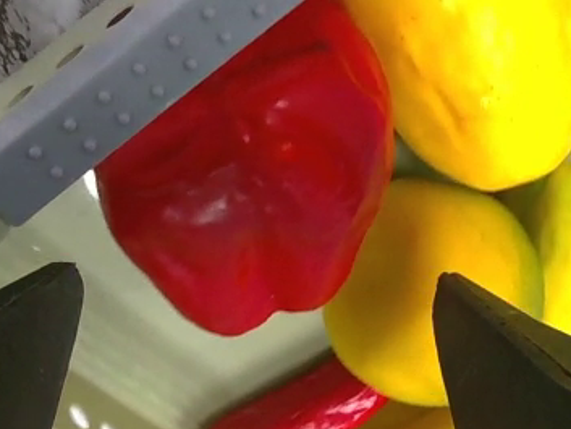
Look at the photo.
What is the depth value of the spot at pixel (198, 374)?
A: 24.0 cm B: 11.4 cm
A
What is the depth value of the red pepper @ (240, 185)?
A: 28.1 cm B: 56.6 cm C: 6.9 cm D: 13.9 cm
D
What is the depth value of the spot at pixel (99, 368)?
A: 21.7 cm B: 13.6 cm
A
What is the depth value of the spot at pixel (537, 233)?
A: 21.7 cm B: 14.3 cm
A
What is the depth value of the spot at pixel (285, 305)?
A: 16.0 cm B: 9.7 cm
A
